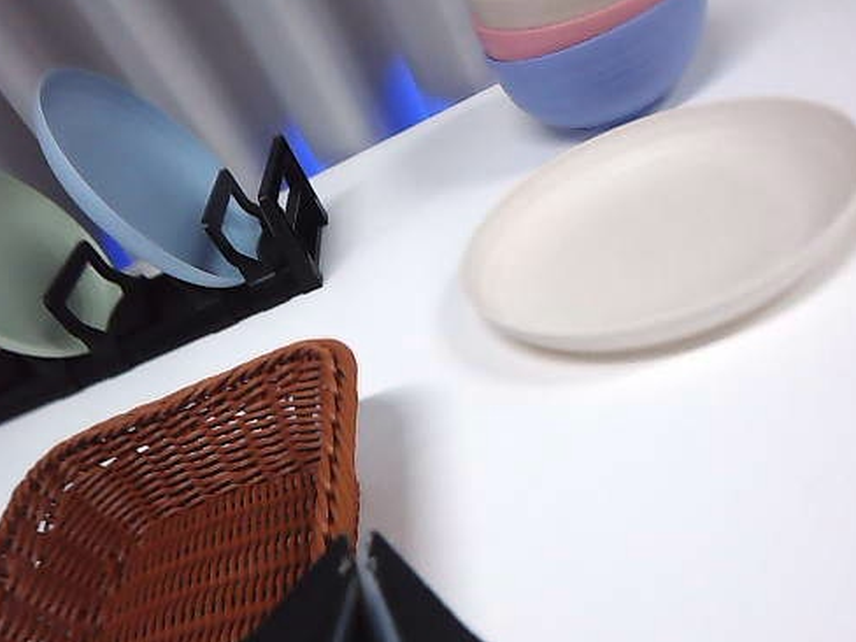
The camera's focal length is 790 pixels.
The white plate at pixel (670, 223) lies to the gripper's right.
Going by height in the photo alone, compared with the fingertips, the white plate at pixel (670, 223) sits higher.
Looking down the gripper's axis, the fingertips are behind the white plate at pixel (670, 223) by 33.3 centimetres.
